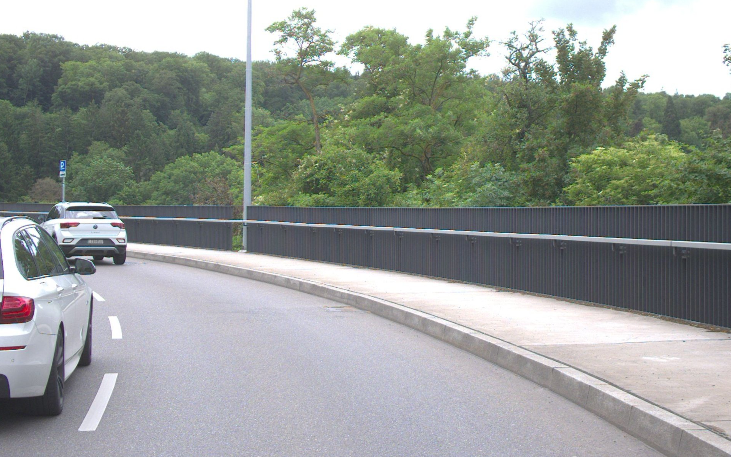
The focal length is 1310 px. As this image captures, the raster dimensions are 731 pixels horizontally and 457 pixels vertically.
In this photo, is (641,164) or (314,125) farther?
(314,125)

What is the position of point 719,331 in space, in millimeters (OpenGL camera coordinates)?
(3728, -1075, -13839)

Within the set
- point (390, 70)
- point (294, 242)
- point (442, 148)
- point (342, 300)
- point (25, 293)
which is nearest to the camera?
point (25, 293)

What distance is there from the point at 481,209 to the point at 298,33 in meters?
22.2

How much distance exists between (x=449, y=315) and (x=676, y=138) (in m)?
9.39

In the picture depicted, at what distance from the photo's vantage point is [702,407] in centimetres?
878

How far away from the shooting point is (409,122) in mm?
38857

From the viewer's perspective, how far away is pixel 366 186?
36.8 m

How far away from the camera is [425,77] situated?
40.7 m

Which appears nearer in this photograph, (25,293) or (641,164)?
(25,293)

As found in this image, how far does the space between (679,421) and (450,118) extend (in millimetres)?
30719

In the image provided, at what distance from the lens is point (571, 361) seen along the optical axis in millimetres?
11389

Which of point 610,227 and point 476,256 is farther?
point 476,256

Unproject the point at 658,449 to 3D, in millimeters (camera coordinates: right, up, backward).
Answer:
(1793, -1341, -8028)

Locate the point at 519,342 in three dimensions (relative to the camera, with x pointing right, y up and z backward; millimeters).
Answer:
(1526, -1118, -12995)

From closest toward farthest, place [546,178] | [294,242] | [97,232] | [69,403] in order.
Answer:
[69,403] → [546,178] → [97,232] → [294,242]

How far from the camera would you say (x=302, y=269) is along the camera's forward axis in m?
27.6

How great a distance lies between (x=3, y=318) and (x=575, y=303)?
37.1 feet

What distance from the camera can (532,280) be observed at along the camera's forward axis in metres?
20.2

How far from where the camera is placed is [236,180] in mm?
47640

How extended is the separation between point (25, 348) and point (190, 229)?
34356mm

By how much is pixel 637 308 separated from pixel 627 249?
766 millimetres

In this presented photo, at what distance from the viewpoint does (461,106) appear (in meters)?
44.3
